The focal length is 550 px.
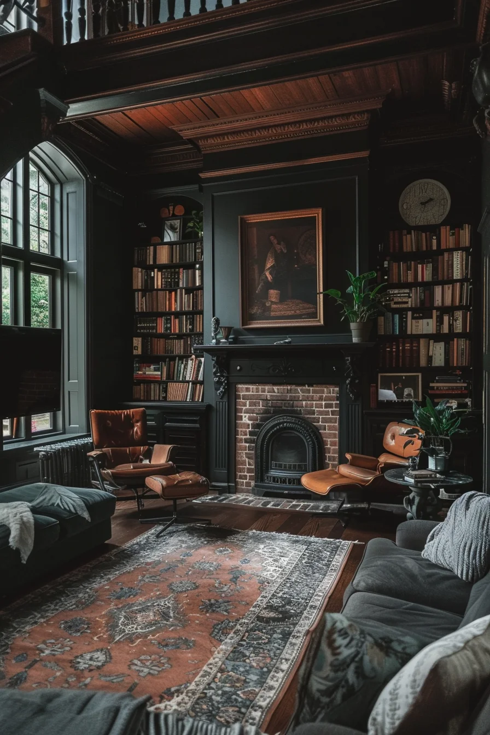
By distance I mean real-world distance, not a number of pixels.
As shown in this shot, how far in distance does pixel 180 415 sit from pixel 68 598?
3239 millimetres

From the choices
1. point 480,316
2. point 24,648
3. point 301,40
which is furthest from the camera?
point 480,316

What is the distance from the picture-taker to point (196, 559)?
3.91m

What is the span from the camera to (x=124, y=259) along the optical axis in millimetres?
6914

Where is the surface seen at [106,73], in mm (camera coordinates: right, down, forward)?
(-994, -2116, 3975)

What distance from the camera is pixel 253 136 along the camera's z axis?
6.00m

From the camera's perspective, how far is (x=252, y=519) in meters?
5.00

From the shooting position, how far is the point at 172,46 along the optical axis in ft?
12.3

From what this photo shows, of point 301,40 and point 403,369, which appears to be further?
point 403,369

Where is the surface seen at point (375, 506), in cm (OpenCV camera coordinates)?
(129, 138, 547)

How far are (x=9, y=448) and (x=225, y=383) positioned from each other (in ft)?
7.55

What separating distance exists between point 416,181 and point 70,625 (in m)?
5.31

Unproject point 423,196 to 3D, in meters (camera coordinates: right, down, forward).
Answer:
(1.91, -1.84, 5.92)

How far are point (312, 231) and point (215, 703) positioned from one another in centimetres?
471

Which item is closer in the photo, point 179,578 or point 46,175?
point 179,578

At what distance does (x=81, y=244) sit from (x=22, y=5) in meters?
2.72

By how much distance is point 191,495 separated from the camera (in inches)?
180

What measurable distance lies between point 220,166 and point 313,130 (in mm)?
1104

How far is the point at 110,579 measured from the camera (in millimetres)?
3520

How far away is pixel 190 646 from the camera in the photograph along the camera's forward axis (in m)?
2.67

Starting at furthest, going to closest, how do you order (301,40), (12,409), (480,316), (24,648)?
(480,316)
(12,409)
(301,40)
(24,648)

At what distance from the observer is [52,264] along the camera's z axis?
239 inches

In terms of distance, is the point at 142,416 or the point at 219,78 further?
the point at 142,416
